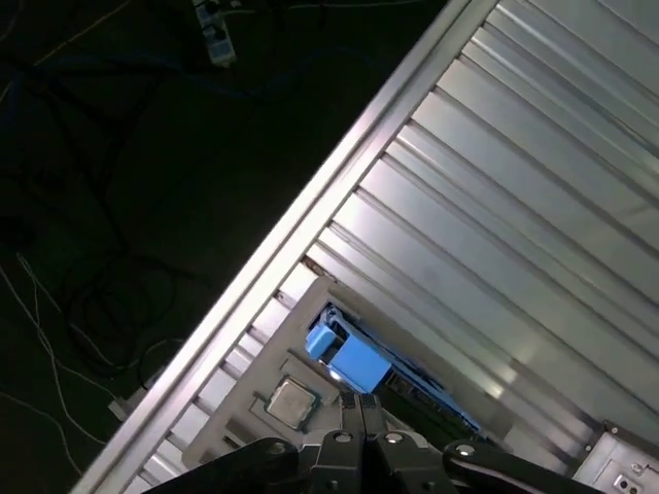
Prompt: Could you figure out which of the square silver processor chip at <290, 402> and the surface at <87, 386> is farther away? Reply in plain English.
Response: The surface at <87, 386>, by depth.

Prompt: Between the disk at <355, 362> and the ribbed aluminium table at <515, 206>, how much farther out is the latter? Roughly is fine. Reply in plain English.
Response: About 16 cm further away.

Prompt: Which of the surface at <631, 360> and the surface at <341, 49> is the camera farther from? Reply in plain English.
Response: The surface at <341, 49>, I'd say.

